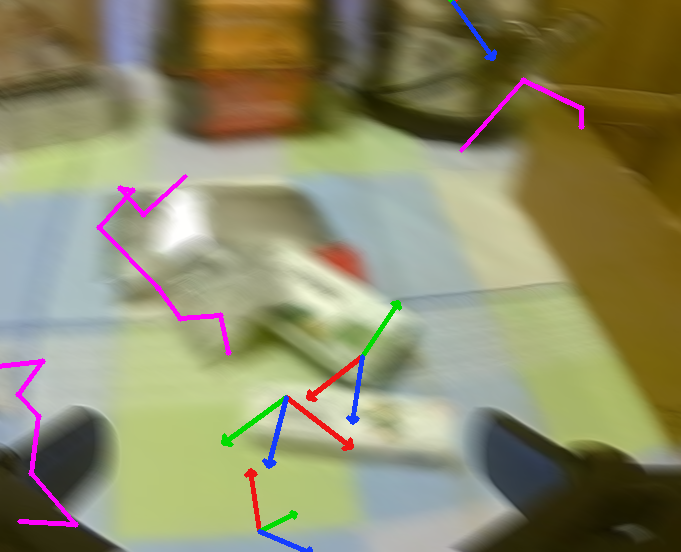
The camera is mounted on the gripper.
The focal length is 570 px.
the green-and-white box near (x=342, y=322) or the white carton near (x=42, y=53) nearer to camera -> The green-and-white box
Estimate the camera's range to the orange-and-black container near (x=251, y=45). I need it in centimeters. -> 49.8 centimetres
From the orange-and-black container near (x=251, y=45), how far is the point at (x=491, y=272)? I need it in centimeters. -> 30.3 centimetres
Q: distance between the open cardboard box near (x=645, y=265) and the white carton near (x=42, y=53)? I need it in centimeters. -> 56.0 centimetres
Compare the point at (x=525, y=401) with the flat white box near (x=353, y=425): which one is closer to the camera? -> The flat white box near (x=353, y=425)
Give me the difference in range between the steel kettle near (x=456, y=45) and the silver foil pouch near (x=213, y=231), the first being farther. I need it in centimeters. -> 14.6 centimetres
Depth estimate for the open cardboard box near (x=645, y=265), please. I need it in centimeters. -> 38.1 centimetres
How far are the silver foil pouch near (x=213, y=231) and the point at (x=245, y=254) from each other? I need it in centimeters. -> 3.3 centimetres
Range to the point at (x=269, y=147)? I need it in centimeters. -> 58.3 centimetres
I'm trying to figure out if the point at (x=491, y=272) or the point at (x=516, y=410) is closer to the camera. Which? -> The point at (x=516, y=410)
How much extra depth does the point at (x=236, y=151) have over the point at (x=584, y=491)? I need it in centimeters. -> 48.9 centimetres
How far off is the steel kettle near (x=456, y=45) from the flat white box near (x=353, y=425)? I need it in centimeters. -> 41.9 centimetres
